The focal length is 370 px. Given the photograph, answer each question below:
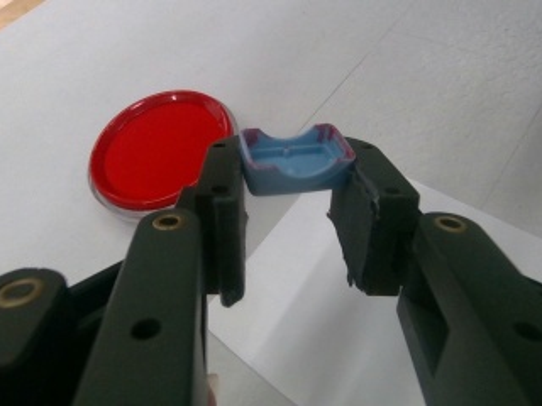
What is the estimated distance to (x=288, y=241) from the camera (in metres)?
0.161

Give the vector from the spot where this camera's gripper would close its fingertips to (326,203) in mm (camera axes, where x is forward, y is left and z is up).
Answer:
(61, -22, -5)

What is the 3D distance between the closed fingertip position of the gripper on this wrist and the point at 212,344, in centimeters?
7.4

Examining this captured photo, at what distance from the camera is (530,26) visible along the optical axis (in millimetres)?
207

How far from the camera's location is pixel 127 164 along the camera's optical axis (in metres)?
0.185

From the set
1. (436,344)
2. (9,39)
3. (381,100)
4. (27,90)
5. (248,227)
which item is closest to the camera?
(436,344)

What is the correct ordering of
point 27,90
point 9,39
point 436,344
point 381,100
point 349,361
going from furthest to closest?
point 9,39 > point 27,90 > point 381,100 > point 349,361 > point 436,344

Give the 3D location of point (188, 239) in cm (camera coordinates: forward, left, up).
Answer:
(6.9, 1.5, -0.7)

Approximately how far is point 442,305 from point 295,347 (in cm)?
8.7

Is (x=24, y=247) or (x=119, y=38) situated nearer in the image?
(x=24, y=247)

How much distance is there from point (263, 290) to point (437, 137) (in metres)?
0.110

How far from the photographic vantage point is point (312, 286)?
0.149 meters

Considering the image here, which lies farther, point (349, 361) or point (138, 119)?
point (138, 119)

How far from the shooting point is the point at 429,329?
0.236 ft

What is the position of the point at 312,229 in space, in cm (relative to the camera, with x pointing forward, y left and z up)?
(16.2, -1.8, -1.2)

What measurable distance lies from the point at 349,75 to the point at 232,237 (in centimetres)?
16.3

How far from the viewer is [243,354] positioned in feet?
0.457

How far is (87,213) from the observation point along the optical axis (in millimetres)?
188

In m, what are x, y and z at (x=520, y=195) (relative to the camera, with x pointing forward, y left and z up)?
(0.155, -0.105, 0.003)

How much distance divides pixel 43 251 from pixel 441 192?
0.628 ft

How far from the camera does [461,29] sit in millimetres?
216

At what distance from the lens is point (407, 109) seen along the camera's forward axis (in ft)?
0.624

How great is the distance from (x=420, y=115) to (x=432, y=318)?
0.139 metres

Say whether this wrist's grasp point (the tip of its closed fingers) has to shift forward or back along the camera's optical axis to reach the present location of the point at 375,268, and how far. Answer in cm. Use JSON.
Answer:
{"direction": "back", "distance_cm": 2.8}

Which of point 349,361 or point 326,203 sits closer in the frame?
point 349,361

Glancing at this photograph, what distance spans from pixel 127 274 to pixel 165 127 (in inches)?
5.83

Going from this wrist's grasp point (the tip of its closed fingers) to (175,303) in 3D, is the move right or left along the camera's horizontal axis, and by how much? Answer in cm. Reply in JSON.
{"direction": "left", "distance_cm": 1.7}
